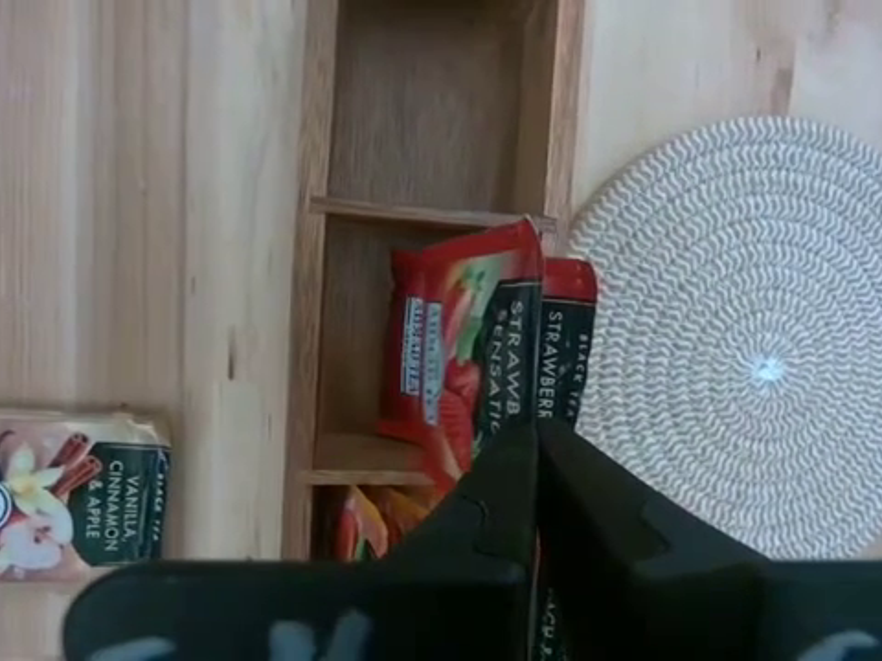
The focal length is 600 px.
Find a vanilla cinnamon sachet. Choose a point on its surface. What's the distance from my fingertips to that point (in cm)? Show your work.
Where the fingertips would meet: at (534, 437), depth ≈ 10.9 cm
Vanilla cinnamon sachet: at (43, 483), depth ≈ 19.6 cm
Ahead = object depth - fingertip depth = 19.6 - 10.9 = 8.7 cm
Right of the fingertips ≈ -15.4 cm
Down from the fingertips ≈ 3.1 cm
Total distance = sqrt(ahead^2 + right^2 + down^2) = sqrt(8.7^2 + (-15.4)^2 + 3.1^2) = 18.0 cm
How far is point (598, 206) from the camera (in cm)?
22.4
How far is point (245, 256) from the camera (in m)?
0.207
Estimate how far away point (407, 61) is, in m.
0.207
